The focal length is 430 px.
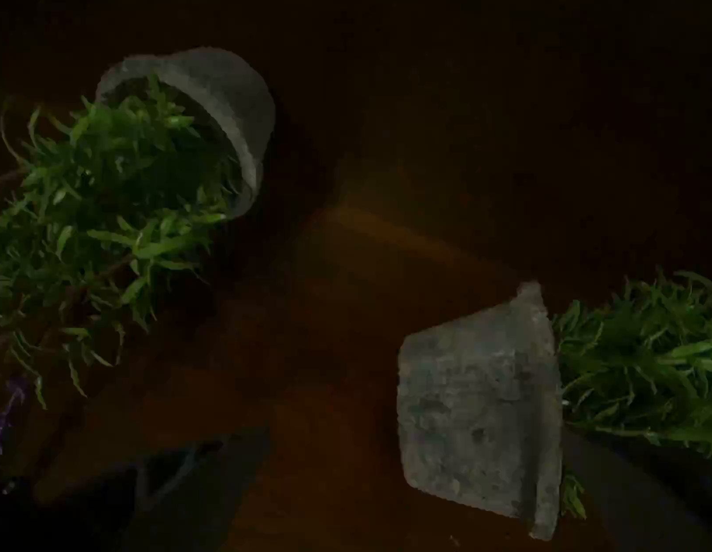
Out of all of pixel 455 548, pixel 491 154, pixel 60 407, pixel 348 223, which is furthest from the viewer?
pixel 348 223

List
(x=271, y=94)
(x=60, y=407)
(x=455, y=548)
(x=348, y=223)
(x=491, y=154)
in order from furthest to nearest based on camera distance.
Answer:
(x=348, y=223), (x=271, y=94), (x=491, y=154), (x=60, y=407), (x=455, y=548)

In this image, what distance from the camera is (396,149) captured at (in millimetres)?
253

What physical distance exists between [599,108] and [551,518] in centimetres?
18.2

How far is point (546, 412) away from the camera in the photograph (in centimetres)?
12.1

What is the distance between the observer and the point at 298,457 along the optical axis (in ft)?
0.626

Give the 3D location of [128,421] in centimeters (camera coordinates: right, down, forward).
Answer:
(-10.6, 6.5, 19.4)

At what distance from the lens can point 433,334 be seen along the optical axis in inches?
6.47

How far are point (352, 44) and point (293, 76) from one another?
0.141ft

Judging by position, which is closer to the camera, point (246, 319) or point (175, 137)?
point (175, 137)

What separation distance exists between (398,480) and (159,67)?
0.222m

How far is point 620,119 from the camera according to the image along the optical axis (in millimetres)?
189

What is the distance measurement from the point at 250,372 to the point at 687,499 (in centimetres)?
19.2

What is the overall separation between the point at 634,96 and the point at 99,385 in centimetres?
28.6

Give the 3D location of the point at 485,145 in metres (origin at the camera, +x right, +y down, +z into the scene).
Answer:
(0.069, -0.072, 0.228)

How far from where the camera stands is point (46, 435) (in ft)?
0.605

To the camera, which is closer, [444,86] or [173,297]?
[444,86]

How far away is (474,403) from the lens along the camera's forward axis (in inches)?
5.32

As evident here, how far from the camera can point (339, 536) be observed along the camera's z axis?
171 mm

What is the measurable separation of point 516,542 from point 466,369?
10.1cm

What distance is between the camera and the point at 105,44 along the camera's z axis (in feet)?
0.911

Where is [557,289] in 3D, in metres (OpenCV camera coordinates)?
(0.133, 0.007, 0.271)

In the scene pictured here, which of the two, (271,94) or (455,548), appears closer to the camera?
(455,548)
